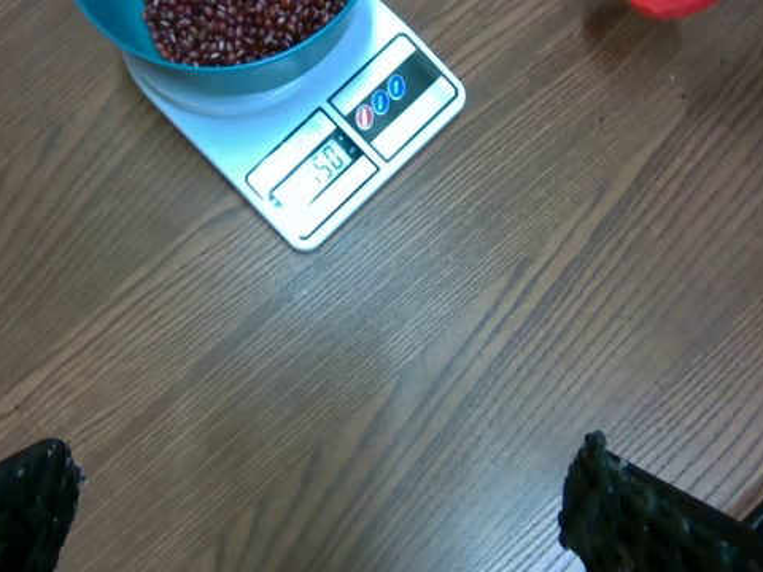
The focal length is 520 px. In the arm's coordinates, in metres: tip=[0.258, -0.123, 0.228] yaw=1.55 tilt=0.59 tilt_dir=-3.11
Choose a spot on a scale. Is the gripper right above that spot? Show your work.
Scale: at (310, 142)
Going straight down, the gripper lands at: (338, 390)
Offset right in the image: about -0.018 m
Offset up in the image: about 0.156 m
Image right, in the arm's axes = (cos(yaw), sin(yaw)) = (cos(1.55), sin(1.55)) = (0.021, 1.000)
Image up, in the arm's axes = (-sin(yaw), cos(yaw)) = (-1.000, 0.021)
Move = offset right * image right + offset up * image up = -0.018 * (0.021, 1.000) + 0.156 * (-1.000, 0.021) = (-0.156, -0.015) m
Goal = tip + move = (0.258, -0.123) + (-0.156, -0.015) = (0.102, -0.138) m
Distance to move = sqrt((-0.156)^2 + (-0.015)^2) = 0.157 m
Lined up (within 0.02 m)? 0.157 >= 0.02, so no
